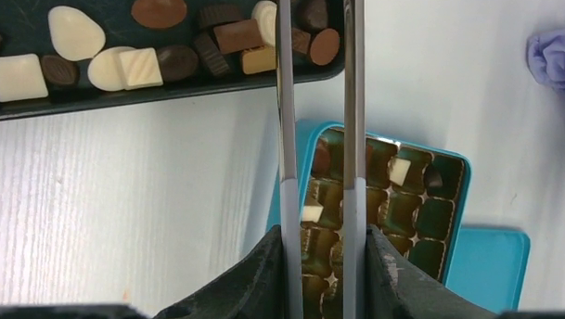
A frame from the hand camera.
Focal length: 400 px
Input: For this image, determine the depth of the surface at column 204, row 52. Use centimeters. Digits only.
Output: 31.5
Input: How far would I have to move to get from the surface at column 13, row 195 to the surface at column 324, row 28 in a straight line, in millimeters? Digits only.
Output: 268
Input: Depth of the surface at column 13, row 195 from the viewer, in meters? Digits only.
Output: 0.299
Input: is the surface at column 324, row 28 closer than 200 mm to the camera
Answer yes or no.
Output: no
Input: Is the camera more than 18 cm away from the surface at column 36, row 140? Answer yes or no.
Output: yes
